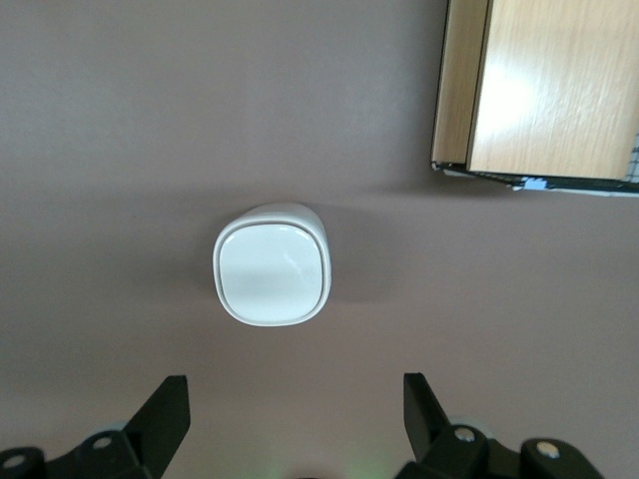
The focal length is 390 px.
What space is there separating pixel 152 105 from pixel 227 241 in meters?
0.246

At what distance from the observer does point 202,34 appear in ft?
1.641

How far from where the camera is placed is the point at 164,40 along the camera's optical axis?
503mm

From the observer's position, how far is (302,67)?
508 millimetres

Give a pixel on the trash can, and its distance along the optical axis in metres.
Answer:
[271,275], 0.437 metres

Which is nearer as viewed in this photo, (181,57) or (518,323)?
(181,57)

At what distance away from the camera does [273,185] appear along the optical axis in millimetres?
548

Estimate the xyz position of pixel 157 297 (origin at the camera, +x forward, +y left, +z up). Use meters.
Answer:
(0.594, 0.258, -0.089)

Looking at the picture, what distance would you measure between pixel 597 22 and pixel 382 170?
273 mm

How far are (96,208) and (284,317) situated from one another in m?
0.338

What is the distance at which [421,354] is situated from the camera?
61.1cm

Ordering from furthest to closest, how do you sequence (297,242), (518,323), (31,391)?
(31,391) > (518,323) > (297,242)

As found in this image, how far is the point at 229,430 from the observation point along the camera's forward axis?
653 millimetres

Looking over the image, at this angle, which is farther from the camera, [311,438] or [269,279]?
[311,438]

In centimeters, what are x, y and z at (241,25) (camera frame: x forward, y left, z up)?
(49.7, 10.8, 28.0)

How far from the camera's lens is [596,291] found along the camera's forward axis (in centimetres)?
57.9

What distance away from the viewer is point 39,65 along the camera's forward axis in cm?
51.3

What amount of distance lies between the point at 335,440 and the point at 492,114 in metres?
0.563
